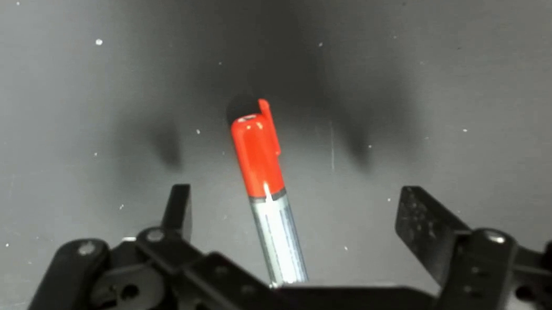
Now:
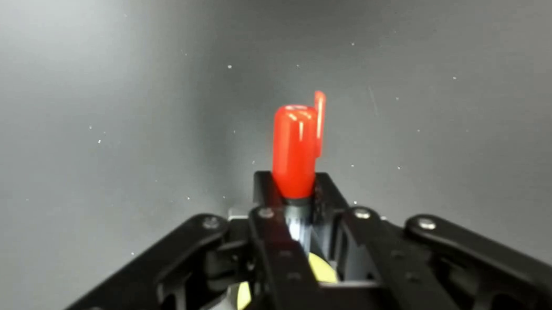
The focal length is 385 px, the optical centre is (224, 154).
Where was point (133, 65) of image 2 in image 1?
out of view
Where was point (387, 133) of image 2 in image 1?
[341, 196]
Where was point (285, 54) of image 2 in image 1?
[202, 39]
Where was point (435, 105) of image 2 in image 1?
[423, 166]
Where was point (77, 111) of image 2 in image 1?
out of view
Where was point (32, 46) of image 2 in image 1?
out of view
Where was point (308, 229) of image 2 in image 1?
moved
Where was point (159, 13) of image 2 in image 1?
out of view
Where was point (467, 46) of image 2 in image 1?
[498, 84]
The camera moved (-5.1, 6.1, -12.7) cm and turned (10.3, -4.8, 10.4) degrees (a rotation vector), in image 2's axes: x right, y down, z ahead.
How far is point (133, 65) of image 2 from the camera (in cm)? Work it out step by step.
In image 1: out of view, so can't triangulate
Depth ~ 30.6 cm
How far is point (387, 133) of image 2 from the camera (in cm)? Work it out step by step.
In image 1: (341, 196)
Lens distortion: small
With the camera's turn undone = (341, 196) rotated by (-10.3, 4.8, -10.4) degrees = (394, 244)
Parallax in y = 244 - 133 = 111 px
Pixels from centre = 244 - 154 = 90 px
Depth = (focal length * move down - pixels from centre * move ahead) / parallax = (385 * 6.1 - 90 * (-12.7)) / 111 = (2348.5 - (-1143)) / 111 = 3491.5 / 111 = 31.5 cm
